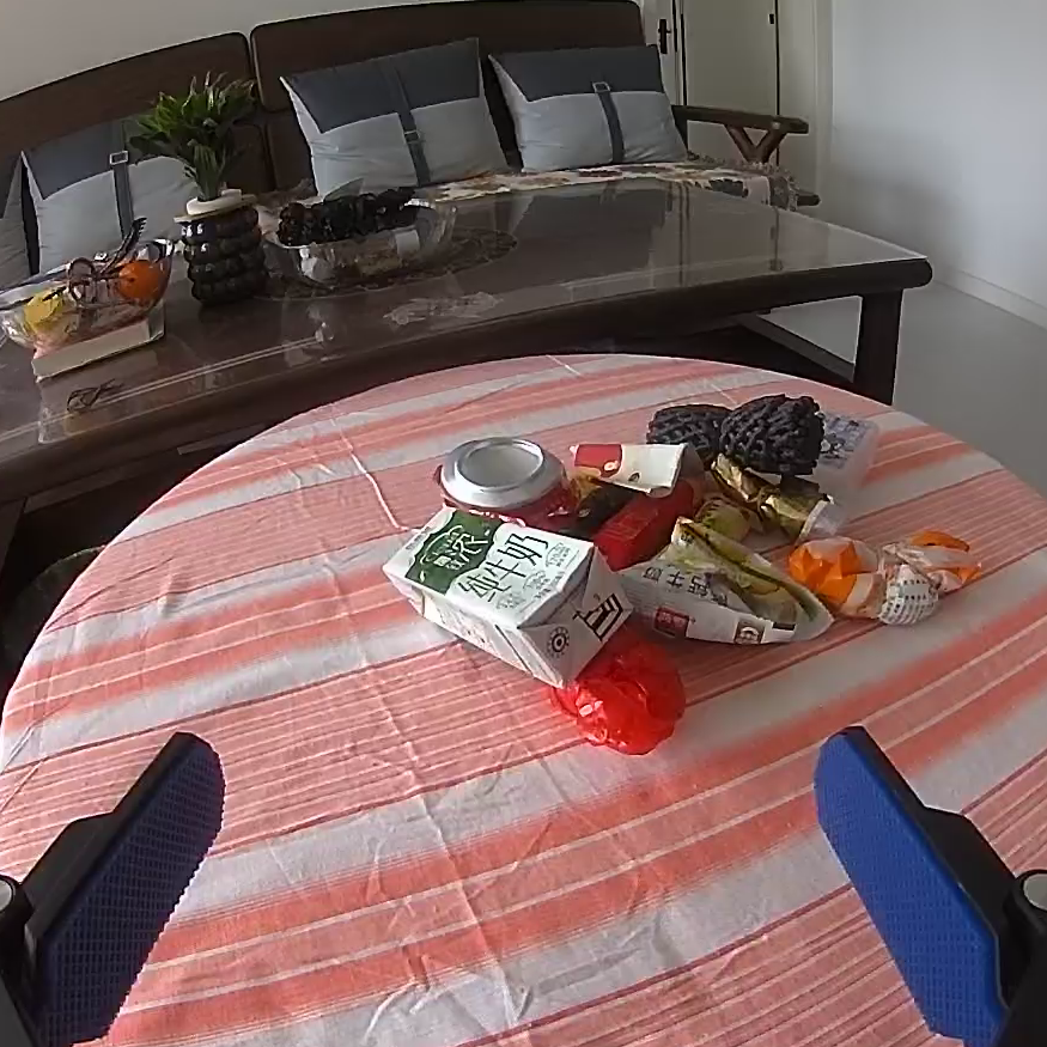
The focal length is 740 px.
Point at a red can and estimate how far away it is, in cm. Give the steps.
Position in the image: (505, 479)
Opposite edges: (443, 463), (575, 494)
Span in pixels = √((575 - 443)² + (494 - 463)²) = 136 px
Real span ≈ 7.3 cm
Distance = focal length · real span / span in pixels = 740 · 7.3 / 136 = 39.7 cm
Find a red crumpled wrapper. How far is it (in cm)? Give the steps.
Position in the image: (625, 700)
Opposite edges: (594, 659), (663, 741)
Span in pixels = √((663 - 594)² + (741 - 659)²) = 107 px
Real span ≈ 4.4 cm
Distance = focal length · real span / span in pixels = 740 · 4.4 / 107 = 30.4 cm
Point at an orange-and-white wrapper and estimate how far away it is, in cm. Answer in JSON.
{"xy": [882, 574], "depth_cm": 33.1}
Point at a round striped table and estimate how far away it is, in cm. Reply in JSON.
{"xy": [523, 939], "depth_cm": 22.9}
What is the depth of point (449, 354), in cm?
64.6
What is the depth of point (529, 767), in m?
0.293
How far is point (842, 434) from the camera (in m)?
0.445
